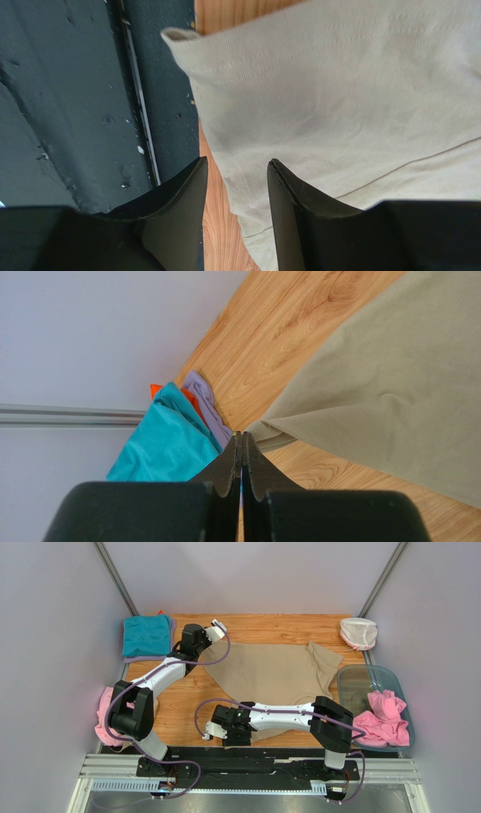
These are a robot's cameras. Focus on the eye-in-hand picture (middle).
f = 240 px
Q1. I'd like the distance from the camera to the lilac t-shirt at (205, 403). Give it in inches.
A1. 16.5 inches

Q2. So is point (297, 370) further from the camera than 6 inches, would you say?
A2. Yes

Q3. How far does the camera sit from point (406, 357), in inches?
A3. 9.2 inches

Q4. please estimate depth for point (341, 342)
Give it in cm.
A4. 26.0 centimeters

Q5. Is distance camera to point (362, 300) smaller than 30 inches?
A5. Yes

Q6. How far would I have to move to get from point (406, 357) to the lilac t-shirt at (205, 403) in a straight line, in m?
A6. 0.292 meters

